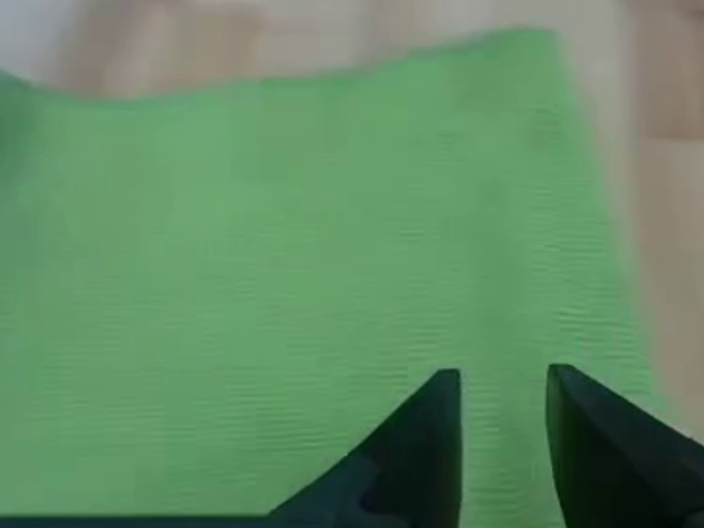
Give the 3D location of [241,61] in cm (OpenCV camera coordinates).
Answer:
(-3.9, -7.4, 23.7)

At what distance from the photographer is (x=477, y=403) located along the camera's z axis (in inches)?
5.73

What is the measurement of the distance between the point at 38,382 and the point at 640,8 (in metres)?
0.23

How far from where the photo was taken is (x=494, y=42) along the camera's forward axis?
0.21 m

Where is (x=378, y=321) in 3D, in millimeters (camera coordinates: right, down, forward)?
(8, 16, 169)

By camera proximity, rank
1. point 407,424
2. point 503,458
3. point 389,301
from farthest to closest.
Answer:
point 389,301 → point 503,458 → point 407,424

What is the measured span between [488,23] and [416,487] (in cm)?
19.9

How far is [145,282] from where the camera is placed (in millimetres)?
191

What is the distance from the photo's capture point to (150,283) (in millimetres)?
191

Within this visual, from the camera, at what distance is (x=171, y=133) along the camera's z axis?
21.7cm

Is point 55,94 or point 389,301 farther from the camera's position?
point 55,94

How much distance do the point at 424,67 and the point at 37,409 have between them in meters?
0.16

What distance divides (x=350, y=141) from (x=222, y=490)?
4.39 inches

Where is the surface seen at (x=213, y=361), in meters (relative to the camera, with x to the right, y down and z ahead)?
(-0.037, 0.027, 0.173)

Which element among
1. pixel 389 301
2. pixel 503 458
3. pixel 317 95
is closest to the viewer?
pixel 503 458

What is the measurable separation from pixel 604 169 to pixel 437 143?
53 millimetres

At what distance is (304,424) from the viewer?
15.7 centimetres

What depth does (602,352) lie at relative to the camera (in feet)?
0.48

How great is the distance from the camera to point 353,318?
0.17 m

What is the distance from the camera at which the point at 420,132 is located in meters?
0.20

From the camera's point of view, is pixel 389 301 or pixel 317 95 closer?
pixel 389 301

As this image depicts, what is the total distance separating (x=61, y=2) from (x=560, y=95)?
0.21 m

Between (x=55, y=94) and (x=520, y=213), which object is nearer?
(x=520, y=213)
